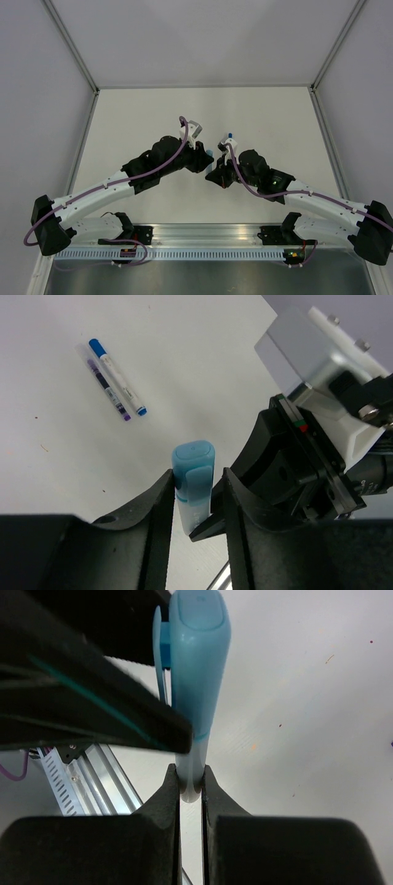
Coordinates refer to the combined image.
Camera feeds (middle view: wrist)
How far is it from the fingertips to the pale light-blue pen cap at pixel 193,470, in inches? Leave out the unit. 0.9
